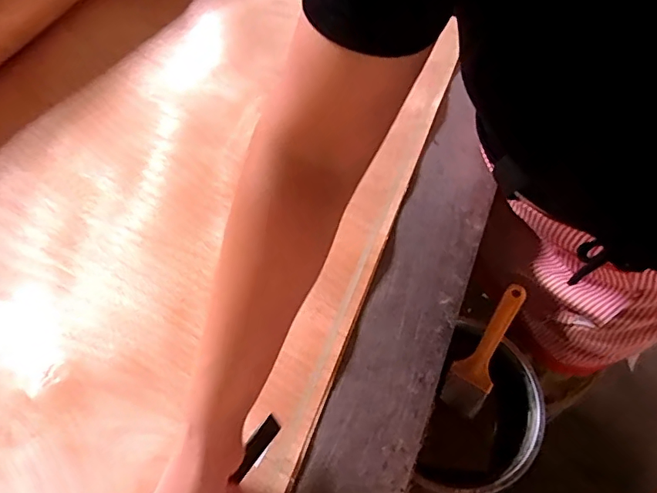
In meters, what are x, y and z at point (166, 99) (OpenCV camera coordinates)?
(-0.207, -0.188, 0.631)

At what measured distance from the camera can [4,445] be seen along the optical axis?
418mm

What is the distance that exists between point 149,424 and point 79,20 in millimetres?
569

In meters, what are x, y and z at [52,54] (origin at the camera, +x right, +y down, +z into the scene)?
(-0.375, -0.261, 0.669)

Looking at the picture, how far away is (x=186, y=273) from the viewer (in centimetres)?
50.7

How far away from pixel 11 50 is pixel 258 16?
327mm

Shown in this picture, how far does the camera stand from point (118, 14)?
2.381 feet

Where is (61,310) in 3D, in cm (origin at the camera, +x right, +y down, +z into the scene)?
(-26.0, 6.3, 48.0)

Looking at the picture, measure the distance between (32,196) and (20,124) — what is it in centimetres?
18.3

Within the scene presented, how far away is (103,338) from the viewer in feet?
1.536

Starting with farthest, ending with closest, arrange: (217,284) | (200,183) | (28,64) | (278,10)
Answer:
(278,10) > (28,64) > (200,183) > (217,284)

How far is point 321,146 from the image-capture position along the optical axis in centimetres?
30.7

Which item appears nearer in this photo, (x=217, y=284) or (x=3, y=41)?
(x=217, y=284)

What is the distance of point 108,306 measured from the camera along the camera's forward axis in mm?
486

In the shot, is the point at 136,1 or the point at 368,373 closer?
the point at 368,373

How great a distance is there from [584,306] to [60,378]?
0.568 m

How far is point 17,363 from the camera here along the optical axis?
1.487 ft

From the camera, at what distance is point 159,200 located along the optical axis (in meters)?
0.551

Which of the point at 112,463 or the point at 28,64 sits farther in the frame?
the point at 28,64

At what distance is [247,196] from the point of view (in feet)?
1.001

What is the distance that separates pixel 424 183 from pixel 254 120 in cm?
22.3

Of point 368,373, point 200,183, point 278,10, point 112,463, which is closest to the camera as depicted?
point 112,463

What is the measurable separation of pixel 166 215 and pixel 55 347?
0.560 feet
